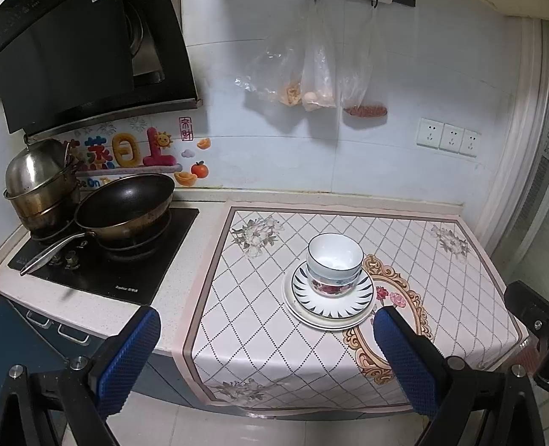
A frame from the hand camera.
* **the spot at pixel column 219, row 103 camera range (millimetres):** 710
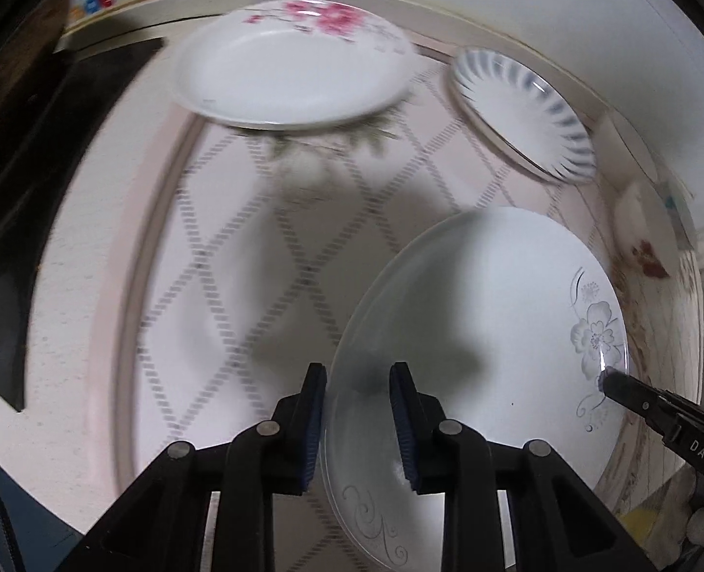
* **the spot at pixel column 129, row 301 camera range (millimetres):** 173
